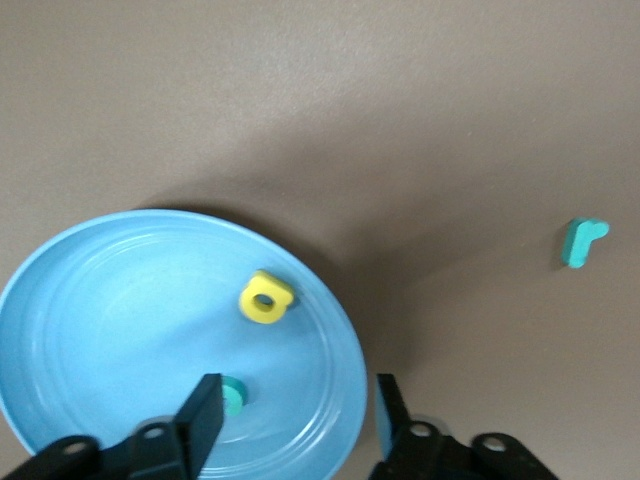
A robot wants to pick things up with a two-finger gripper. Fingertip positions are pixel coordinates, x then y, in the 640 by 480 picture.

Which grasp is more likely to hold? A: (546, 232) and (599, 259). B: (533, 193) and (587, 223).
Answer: A

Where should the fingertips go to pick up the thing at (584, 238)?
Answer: [[549, 225], [604, 254]]

